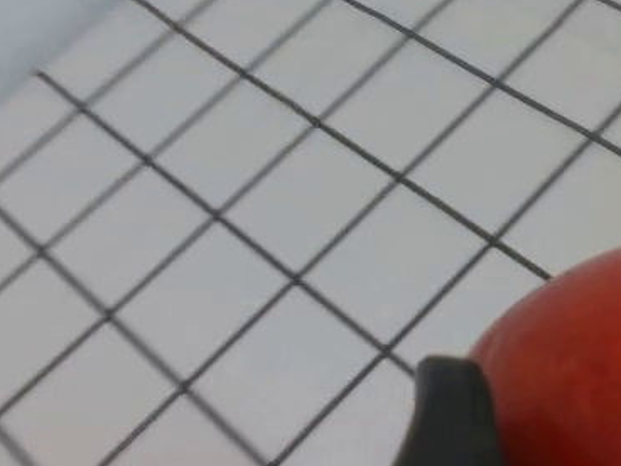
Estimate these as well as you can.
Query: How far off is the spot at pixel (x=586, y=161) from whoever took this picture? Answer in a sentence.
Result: Seen from the camera, the spot at pixel (x=586, y=161) lies at a depth of 0.289 meters.
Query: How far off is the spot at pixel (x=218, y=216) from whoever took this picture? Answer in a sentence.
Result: Seen from the camera, the spot at pixel (x=218, y=216) lies at a depth of 0.317 meters.
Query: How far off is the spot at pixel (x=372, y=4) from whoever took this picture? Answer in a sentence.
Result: Seen from the camera, the spot at pixel (x=372, y=4) lies at a depth of 0.347 meters.
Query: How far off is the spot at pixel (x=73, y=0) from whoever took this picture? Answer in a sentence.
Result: Seen from the camera, the spot at pixel (x=73, y=0) lies at a depth of 0.391 meters.
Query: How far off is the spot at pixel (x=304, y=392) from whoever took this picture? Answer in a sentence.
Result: Seen from the camera, the spot at pixel (x=304, y=392) lies at a depth of 0.276 meters.
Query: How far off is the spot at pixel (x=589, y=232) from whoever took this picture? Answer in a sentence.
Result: Seen from the camera, the spot at pixel (x=589, y=232) lies at a depth of 0.277 meters.
